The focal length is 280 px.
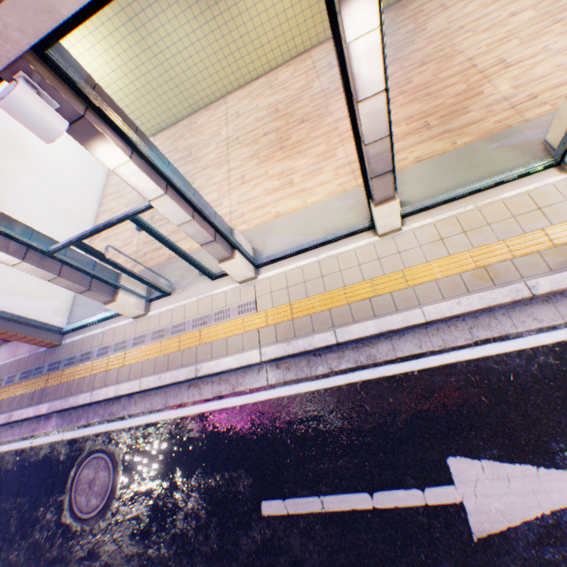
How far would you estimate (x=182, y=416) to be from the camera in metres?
5.39

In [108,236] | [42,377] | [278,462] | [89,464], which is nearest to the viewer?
[278,462]

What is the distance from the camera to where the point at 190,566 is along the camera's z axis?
4.27 metres

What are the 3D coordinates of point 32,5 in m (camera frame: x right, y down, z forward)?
(-1.87, -2.07, 2.12)

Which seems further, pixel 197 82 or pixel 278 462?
pixel 197 82

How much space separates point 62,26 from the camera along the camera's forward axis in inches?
94.1

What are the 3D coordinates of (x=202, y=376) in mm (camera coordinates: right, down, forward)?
(-1566, 1806, 5477)

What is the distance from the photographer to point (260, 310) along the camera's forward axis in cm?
547

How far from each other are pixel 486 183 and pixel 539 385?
316 centimetres

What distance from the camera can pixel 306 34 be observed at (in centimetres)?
847

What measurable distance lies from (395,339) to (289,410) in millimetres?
2076

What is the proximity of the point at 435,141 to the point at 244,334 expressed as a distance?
17.4ft

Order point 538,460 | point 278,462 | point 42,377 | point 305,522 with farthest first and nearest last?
1. point 42,377
2. point 278,462
3. point 305,522
4. point 538,460

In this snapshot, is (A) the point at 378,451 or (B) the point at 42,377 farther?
(B) the point at 42,377

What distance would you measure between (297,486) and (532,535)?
2748 mm

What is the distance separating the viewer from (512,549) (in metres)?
3.12

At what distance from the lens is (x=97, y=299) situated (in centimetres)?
584

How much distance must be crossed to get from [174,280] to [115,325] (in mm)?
1841

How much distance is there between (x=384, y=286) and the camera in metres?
4.71

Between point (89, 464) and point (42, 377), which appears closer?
point (89, 464)

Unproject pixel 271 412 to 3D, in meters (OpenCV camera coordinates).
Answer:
(-0.20, 2.17, 4.78)

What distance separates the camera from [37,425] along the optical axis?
6766 mm

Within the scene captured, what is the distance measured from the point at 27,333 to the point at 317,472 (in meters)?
7.28
